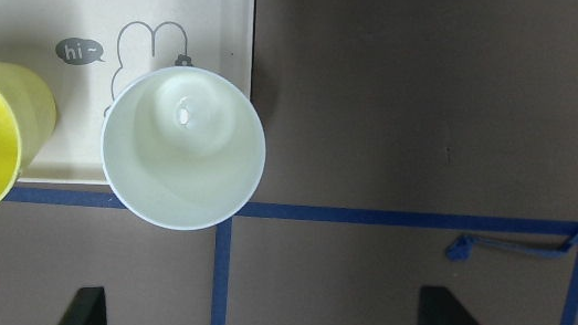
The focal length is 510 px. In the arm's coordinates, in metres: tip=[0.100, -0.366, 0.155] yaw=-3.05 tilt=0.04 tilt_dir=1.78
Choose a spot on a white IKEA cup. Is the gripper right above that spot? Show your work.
White IKEA cup: pixel (184, 145)
Going straight down, the gripper lands at: (247, 163)
Gap right in the picture ≈ -0.039 m
Gap up in the picture ≈ 0.013 m
Picture right, in the arm's axes = (cos(yaw), sin(yaw)) = (cos(-3.05), sin(-3.05)) = (-0.996, -0.091)
Picture up, in the arm's axes = (-sin(yaw), cos(yaw)) = (0.091, -0.996)
Move = gap right × picture right + gap up × picture up = -0.039 × (-0.996, -0.091) + 0.013 × (0.091, -0.996) = (0.040, -0.009) m
Goal = tip + move = (0.100, -0.366) + (0.040, -0.009) = (0.140, -0.375) m
Length of the move = √(0.040² + (-0.009)²) = 0.041 m
Lined up (within 0.02 m)? 0.041 ≥ 0.02, so no
